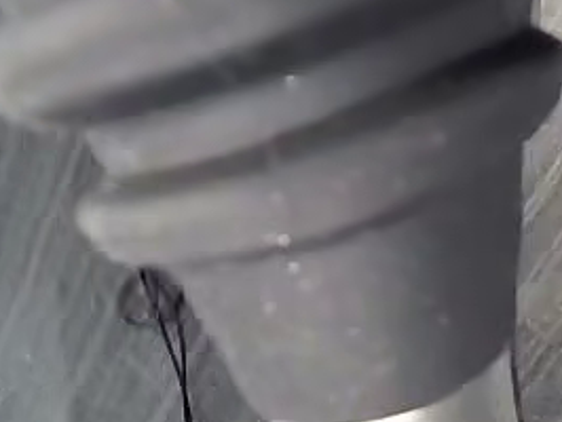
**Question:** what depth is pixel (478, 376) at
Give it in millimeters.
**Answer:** Pixel (478, 376) sits about 67 mm away.

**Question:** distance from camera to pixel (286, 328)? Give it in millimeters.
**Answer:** Close to 65 mm.

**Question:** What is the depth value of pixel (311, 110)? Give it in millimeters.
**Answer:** Estimated at 55 mm.

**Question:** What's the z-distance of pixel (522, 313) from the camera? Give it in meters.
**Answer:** The camera is 0.607 m from pixel (522, 313).

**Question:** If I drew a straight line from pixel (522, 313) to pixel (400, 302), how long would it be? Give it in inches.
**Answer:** Somewhere around 23.6 in.

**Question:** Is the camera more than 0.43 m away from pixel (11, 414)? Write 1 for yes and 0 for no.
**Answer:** 1

